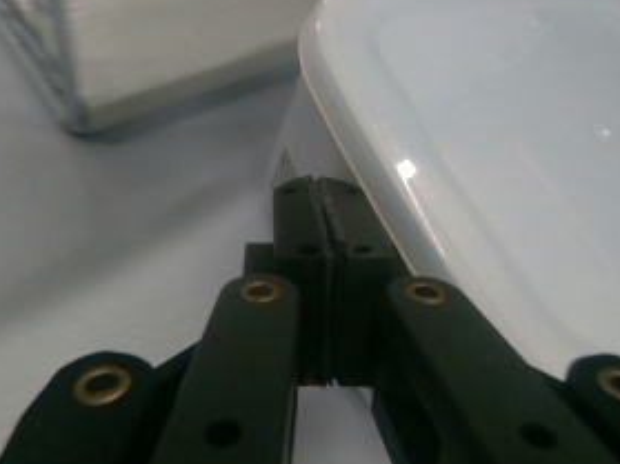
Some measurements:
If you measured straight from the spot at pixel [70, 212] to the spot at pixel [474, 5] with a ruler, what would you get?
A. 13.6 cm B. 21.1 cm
A
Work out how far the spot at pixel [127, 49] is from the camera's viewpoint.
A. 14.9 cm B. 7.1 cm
A
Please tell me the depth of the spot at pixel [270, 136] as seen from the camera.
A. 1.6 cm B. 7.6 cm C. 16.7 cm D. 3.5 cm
C
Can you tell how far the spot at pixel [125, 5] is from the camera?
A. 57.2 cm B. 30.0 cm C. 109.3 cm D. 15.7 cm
D
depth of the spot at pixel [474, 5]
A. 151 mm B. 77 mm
A
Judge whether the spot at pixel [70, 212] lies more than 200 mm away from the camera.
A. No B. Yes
A
